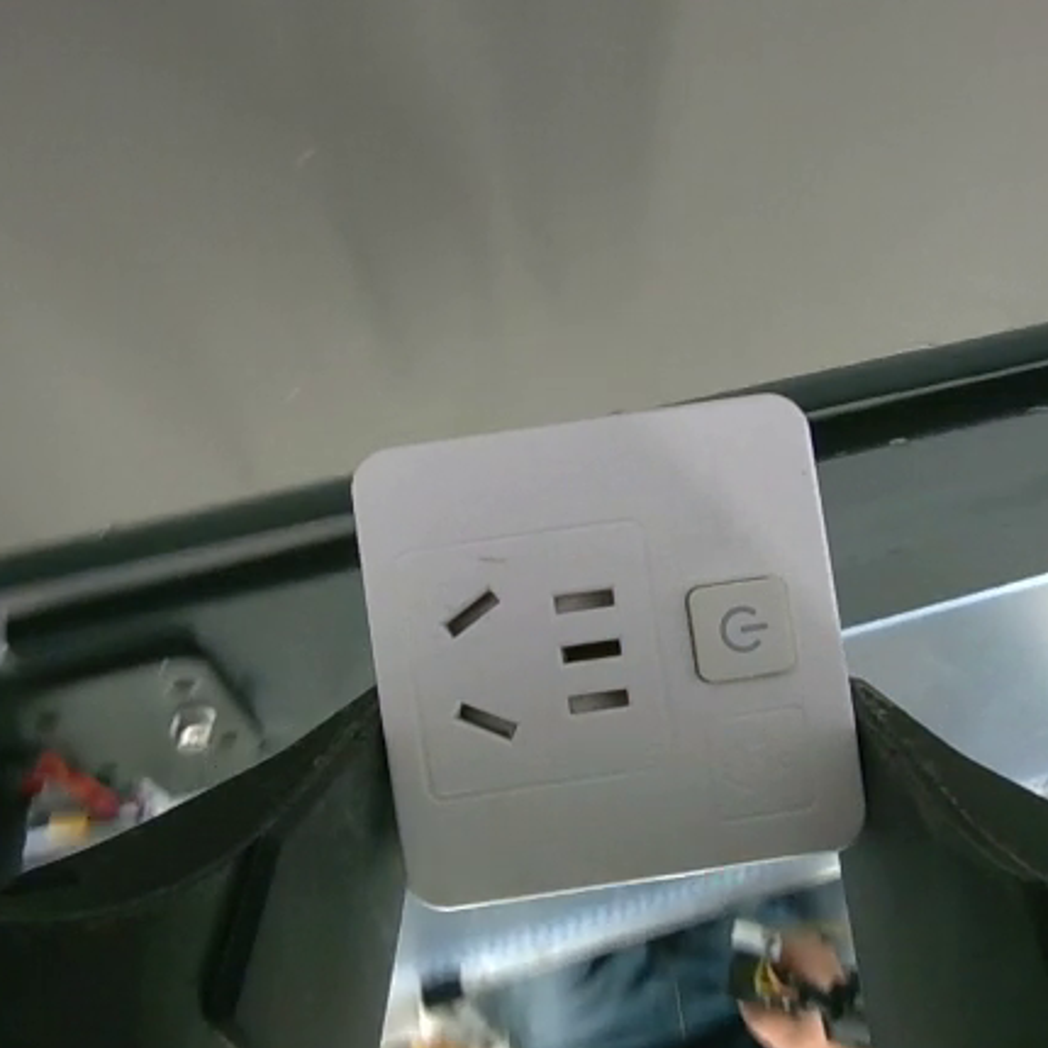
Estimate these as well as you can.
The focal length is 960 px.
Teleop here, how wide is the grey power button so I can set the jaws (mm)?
12
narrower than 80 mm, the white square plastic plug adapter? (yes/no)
yes
